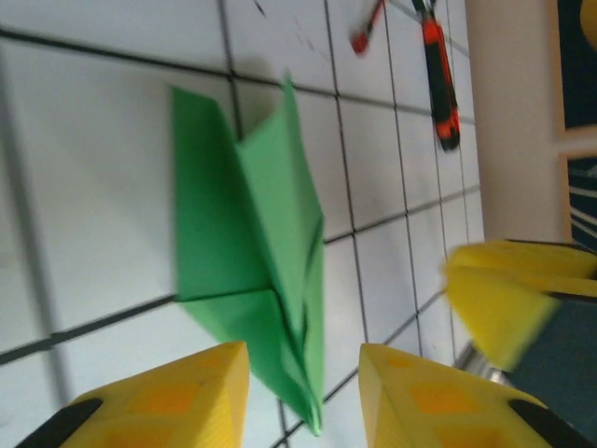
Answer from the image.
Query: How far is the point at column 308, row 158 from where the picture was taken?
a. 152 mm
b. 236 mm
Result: b. 236 mm
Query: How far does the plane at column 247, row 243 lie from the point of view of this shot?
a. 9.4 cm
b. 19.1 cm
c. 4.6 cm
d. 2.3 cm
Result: b. 19.1 cm
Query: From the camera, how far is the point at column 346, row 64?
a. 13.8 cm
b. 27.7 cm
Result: b. 27.7 cm
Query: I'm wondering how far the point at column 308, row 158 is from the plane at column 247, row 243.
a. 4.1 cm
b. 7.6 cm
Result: b. 7.6 cm
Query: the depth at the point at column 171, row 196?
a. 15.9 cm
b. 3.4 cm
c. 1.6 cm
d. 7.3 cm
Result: a. 15.9 cm
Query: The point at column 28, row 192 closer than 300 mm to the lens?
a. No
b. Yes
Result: b. Yes
